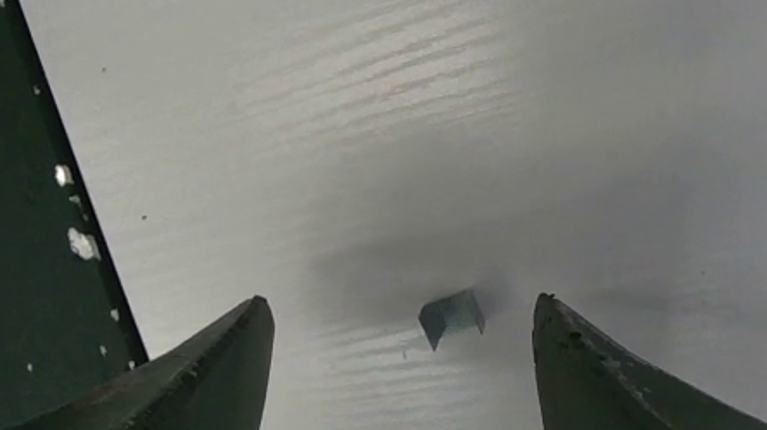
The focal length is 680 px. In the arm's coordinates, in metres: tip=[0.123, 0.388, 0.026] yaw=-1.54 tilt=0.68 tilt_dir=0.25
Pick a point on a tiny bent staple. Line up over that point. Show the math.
Tiny bent staple: pixel (453, 315)
Where the gripper would land: (412, 292)
Offset right in the picture ~ 0.010 m
Offset up in the picture ~ -0.004 m
Picture right, in the arm's axes = (cos(yaw), sin(yaw)) = (cos(-1.54), sin(-1.54)) = (0.031, -1.000)
Picture up, in the arm's axes = (-sin(yaw), cos(yaw)) = (1.000, 0.031)
Move = offset right * picture right + offset up * picture up = 0.010 * (0.031, -1.000) + (-0.004) * (1.000, 0.031) = (-0.004, -0.010) m
Target = tip + move = (0.123, 0.388) + (-0.004, -0.010) = (0.119, 0.378) m
Length of the move = sqrt((-0.004)**2 + (-0.010)**2) = 0.011 m
Lined up to begin with (within 0.02 m)? 0.011 < 0.02, so yes
